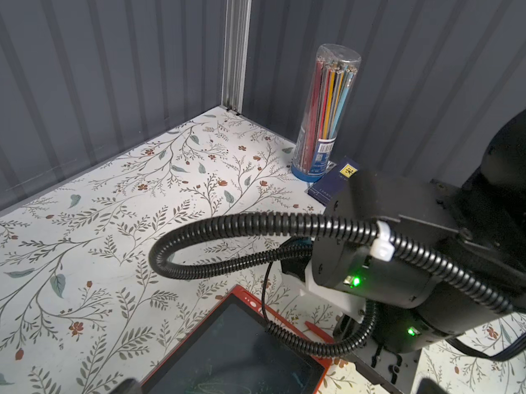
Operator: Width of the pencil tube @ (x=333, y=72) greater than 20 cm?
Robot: no
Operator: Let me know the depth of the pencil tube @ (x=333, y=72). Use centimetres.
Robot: ~41.2 cm
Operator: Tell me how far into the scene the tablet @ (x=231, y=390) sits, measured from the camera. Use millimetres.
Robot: ~280 mm
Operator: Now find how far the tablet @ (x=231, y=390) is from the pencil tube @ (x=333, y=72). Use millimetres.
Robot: ~414 mm
